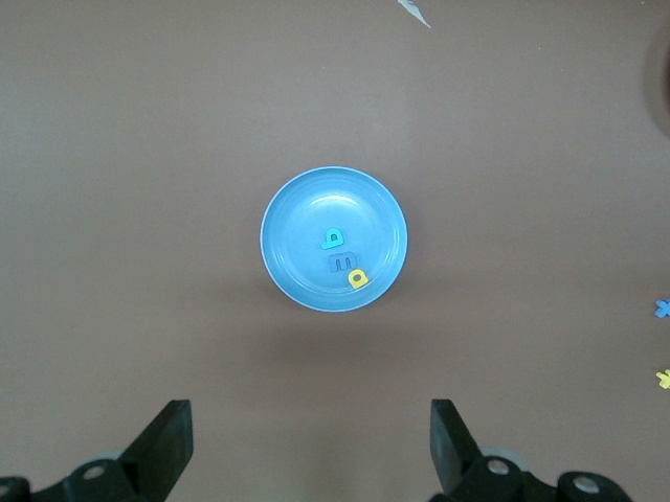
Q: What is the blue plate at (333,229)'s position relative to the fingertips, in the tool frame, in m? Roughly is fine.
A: I'd say 0.00 metres to the right, 0.06 metres up and 0.40 metres forward.
